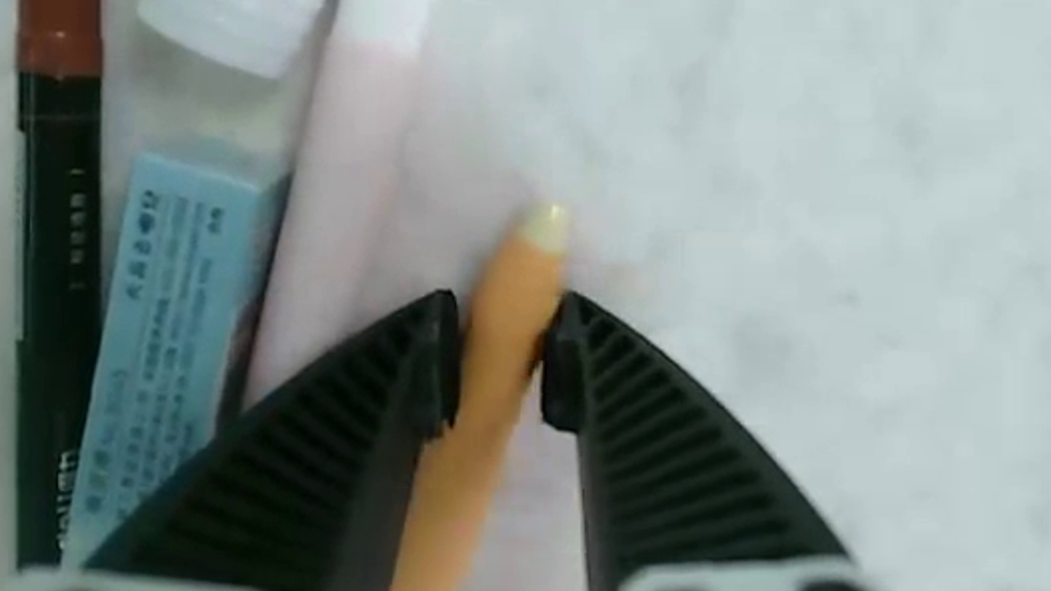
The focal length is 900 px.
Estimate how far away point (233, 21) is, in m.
0.12
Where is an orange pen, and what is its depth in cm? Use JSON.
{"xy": [525, 273], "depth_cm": 13.5}
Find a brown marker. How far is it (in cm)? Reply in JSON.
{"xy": [55, 183], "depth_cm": 13.4}
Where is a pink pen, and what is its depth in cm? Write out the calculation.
Location: (349, 161)
Endpoints: (296, 155), (398, 178)
Apparent size = √((398 - 296)² + (178 - 155)²) = 105 px
Actual size ≈ 1.6 cm
Depth = focal length × actual size / apparent size = 900 × 1.6 / 105 = 13.7 cm
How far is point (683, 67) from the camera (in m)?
0.14
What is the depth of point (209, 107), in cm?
13.9
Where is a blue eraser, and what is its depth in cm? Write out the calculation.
Location: (171, 319)
Endpoints: (100, 345), (236, 371)
Apparent size = √((236 - 100)² + (371 - 345)²) = 138 px
Actual size ≈ 2.0 cm
Depth = focal length × actual size / apparent size = 900 × 2.0 / 138 = 13.0 cm
